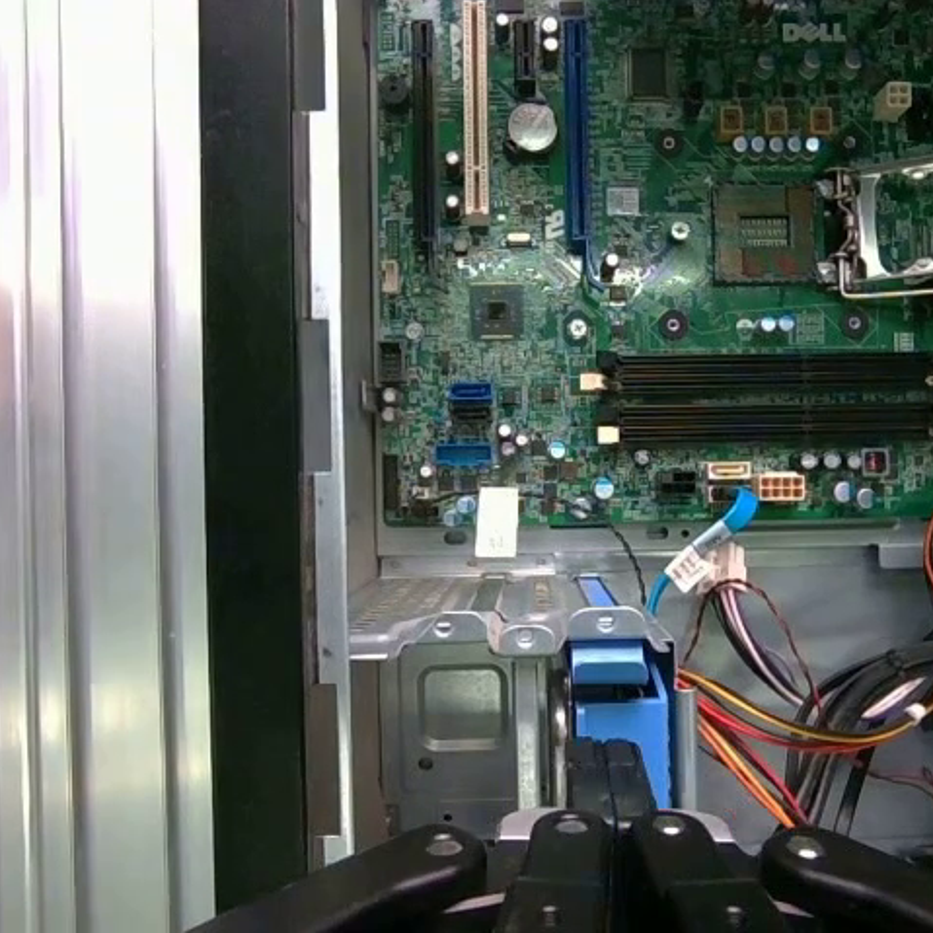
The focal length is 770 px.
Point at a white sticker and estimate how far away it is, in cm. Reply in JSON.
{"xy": [499, 503], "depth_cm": 25.9}
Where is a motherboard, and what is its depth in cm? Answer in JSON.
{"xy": [620, 330], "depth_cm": 31.5}
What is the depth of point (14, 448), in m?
0.33
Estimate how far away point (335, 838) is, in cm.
16.3
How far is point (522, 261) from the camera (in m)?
0.32
